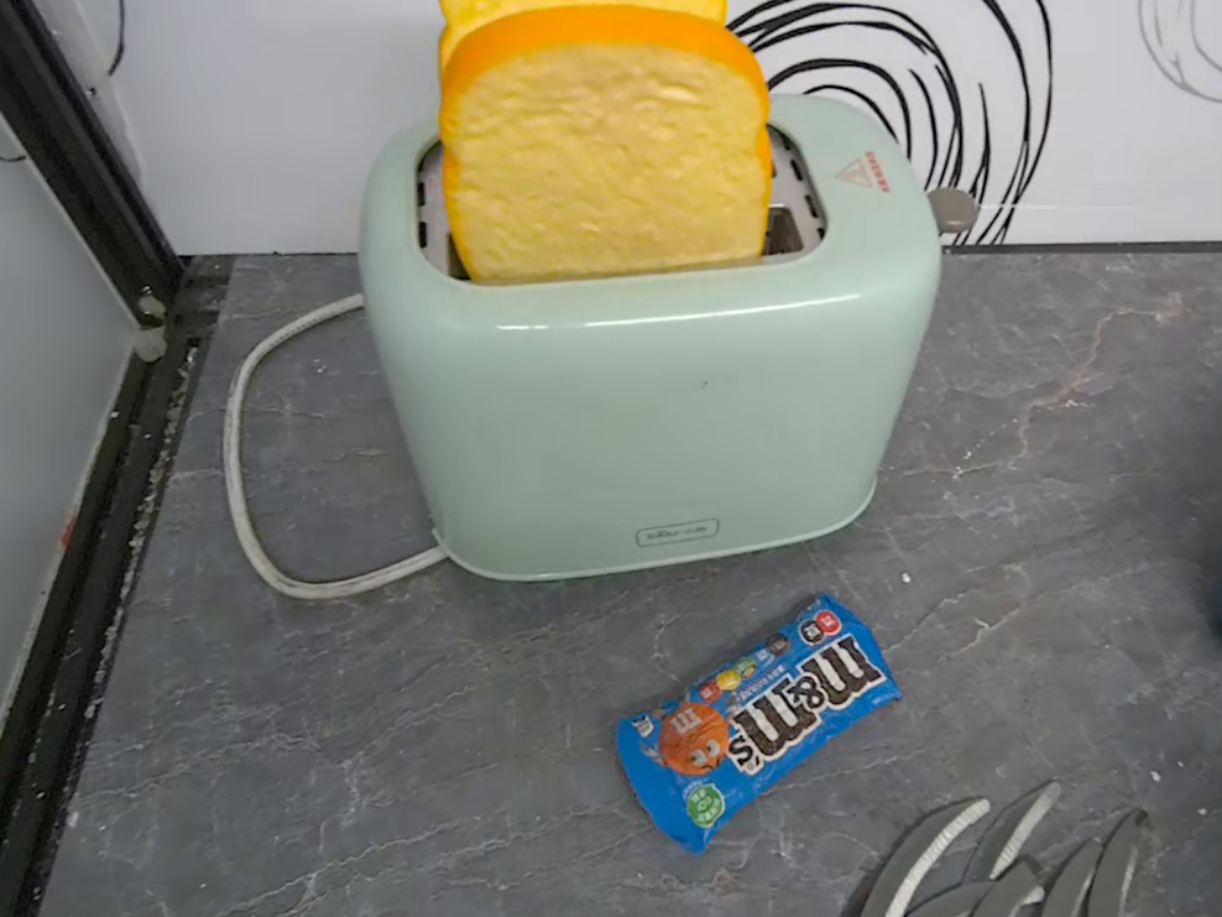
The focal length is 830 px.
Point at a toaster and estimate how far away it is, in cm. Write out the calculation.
Position in the image: (652, 418)
Opposite edges: (380, 360), (930, 315)
Size in the image = sqrt((930 - 380)^2 + (360 - 315)^2) = 552 px
Actual size: about 20.6 cm
Depth = focal length * actual size / size in the image = 830 * 20.6 / 552 = 31.0 cm
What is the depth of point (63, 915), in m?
0.319
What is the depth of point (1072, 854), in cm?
36.4
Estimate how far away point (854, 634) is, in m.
0.400
